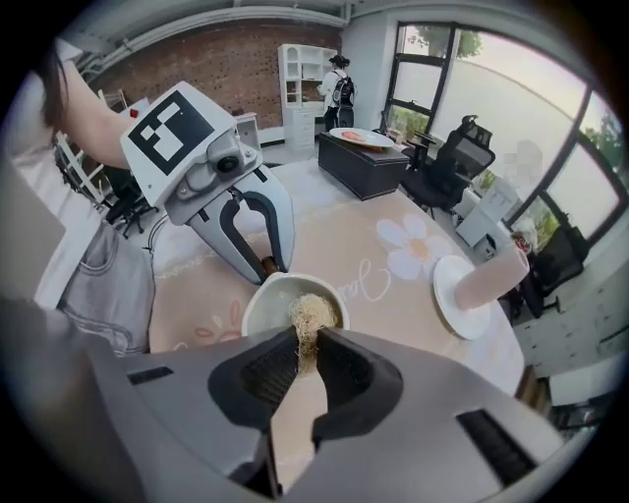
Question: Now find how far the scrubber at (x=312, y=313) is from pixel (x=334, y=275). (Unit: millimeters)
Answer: 115

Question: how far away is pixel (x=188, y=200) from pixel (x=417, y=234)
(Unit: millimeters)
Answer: 367

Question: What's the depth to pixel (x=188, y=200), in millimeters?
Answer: 108

